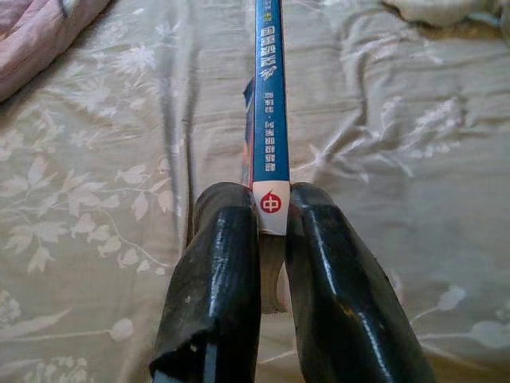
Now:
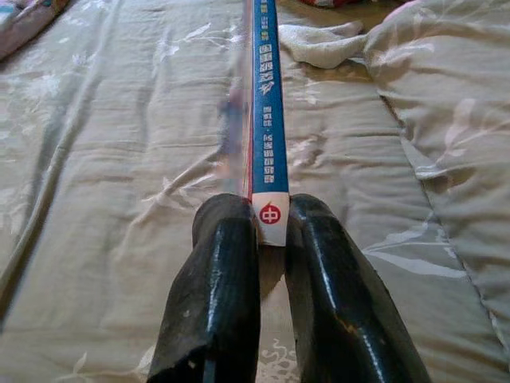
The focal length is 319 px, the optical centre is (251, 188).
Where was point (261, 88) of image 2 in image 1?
moved
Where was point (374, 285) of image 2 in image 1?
on the gripper
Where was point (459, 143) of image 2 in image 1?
out of view
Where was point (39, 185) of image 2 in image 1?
[173, 160]
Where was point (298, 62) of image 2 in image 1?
[409, 22]
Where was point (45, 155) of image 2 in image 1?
[167, 128]
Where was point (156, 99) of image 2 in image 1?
hidden
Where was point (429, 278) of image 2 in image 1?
out of view
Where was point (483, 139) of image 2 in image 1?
out of view
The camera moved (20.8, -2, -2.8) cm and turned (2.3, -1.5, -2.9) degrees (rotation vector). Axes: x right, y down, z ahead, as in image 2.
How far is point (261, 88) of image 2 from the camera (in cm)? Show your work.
Same point in image 1: it moved, so can't triangulate
Estimated depth: about 11.4 cm
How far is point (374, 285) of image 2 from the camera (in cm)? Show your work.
Same point in image 1: it moves with the camera, so can't triangulate
Estimated depth: about 6.3 cm
